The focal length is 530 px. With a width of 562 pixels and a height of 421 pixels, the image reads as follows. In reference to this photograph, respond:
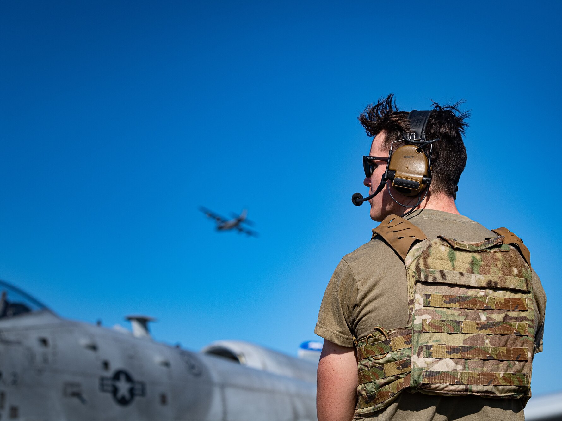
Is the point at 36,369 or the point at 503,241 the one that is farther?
the point at 36,369

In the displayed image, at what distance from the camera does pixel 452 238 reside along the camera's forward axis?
2.19 meters

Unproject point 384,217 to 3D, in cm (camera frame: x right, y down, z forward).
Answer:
(51, 3, 265)

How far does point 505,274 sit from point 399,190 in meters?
0.59

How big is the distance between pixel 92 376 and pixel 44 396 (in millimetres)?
685

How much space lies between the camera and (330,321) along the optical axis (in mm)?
2160

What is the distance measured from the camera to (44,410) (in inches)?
232

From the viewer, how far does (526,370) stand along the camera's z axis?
6.98ft

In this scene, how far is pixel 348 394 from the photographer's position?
2.13 m

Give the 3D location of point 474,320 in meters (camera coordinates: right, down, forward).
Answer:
(0.76, 0.43, 2.08)

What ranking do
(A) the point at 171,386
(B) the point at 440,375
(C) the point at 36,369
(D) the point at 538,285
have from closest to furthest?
(B) the point at 440,375 → (D) the point at 538,285 → (C) the point at 36,369 → (A) the point at 171,386

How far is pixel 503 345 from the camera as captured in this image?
2094mm

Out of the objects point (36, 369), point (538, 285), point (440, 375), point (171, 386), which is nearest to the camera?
point (440, 375)

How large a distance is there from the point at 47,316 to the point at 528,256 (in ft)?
19.5

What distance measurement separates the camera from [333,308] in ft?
7.12

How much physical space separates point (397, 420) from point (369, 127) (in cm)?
143

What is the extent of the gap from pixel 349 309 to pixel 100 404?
535cm

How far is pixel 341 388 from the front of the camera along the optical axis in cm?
213

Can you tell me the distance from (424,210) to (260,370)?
25.2 feet

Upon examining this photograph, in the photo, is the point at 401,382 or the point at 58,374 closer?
the point at 401,382

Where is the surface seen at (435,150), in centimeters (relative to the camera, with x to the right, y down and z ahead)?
(72, -28, 248)

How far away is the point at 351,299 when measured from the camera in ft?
6.99
